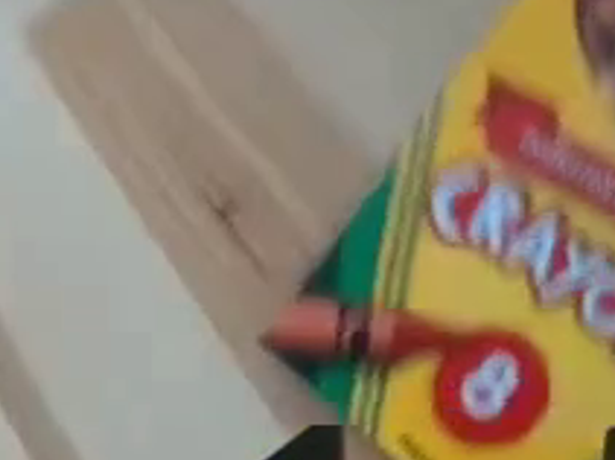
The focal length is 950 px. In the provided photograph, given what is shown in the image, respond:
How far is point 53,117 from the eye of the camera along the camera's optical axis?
19.2cm

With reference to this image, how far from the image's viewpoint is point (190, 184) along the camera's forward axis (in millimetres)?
178

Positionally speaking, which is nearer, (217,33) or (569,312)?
(569,312)

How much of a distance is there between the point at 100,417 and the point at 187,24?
75 millimetres

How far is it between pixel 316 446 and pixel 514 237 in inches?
2.59

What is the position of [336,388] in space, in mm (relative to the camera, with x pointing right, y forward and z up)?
(5, 157, -27)

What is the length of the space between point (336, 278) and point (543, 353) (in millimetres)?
38

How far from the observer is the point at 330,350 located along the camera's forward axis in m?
0.159

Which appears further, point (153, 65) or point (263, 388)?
point (153, 65)

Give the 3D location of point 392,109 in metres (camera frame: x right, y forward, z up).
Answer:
(0.015, 0.166, 0.021)

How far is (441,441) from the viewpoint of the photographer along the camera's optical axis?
148mm

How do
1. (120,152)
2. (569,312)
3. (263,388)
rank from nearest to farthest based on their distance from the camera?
(569,312), (263,388), (120,152)

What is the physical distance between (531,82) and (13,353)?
0.109m

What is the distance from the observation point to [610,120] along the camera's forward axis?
0.148 metres

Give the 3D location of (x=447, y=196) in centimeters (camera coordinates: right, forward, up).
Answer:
(2.3, 15.6, 0.5)

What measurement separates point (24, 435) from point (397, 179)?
0.280 feet

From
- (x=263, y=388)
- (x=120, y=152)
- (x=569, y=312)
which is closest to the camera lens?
(x=569, y=312)

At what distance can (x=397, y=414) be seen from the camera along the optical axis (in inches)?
5.98

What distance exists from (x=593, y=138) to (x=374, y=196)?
3.8 centimetres

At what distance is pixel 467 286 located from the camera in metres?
0.151

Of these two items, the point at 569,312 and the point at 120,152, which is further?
the point at 120,152

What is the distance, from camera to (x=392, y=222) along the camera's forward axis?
0.160 meters

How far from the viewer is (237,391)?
0.167 metres
